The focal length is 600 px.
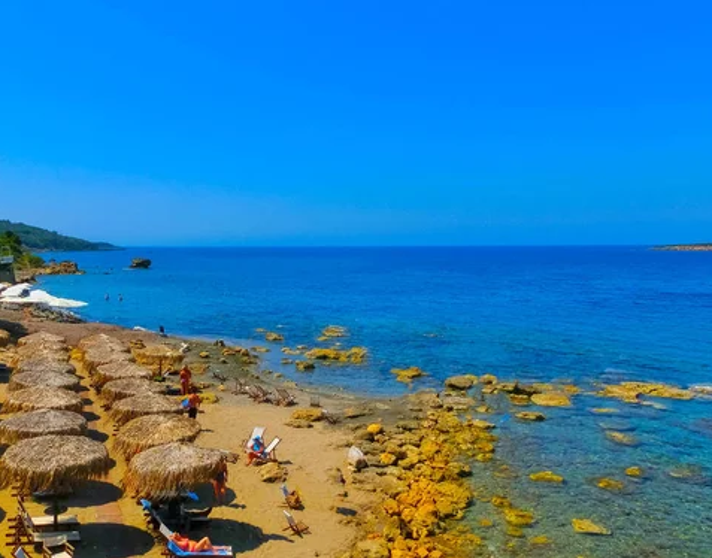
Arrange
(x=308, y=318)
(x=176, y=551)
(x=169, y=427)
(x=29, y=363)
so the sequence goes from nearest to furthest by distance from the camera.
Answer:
(x=176, y=551)
(x=169, y=427)
(x=29, y=363)
(x=308, y=318)

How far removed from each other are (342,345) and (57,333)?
1928 cm

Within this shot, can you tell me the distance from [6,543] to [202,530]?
4.06m

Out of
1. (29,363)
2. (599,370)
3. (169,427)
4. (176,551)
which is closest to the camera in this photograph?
(176,551)

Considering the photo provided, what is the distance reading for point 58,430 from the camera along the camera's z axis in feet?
50.5

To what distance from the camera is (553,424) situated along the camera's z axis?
24960mm

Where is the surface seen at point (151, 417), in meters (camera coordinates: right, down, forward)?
(-5.50, 3.71, 16.36)

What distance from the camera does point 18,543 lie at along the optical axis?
12.6 m

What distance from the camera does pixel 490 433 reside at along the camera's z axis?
23568mm

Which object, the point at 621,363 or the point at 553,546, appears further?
the point at 621,363

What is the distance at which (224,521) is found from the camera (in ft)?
49.3

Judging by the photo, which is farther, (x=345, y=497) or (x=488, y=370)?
(x=488, y=370)

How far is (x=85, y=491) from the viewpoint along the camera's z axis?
15981mm

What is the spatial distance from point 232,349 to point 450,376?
1494 cm

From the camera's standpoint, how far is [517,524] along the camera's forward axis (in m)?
15.9

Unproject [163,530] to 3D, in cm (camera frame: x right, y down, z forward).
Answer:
(-418, 546, 1330)

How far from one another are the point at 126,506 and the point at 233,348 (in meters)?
26.1

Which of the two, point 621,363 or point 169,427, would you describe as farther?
point 621,363

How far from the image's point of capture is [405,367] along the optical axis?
3696 cm

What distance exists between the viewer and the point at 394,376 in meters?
34.1

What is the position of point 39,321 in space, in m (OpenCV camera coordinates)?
(-23.96, 3.23, 45.67)

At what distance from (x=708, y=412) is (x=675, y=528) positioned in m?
13.1

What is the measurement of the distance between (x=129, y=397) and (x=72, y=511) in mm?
4739
